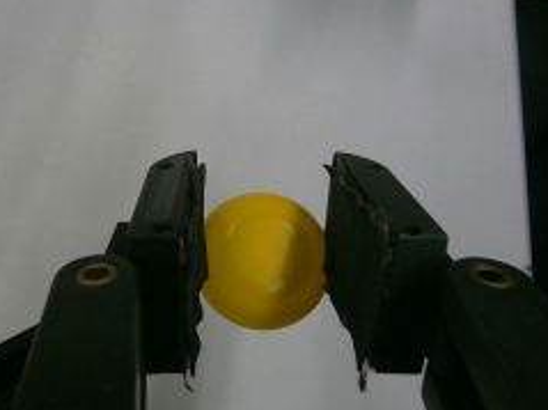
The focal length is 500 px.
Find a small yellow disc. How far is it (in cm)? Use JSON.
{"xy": [267, 241], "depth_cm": 8.9}
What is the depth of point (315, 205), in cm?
20.7
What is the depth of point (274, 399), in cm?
17.8
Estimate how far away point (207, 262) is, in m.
0.092
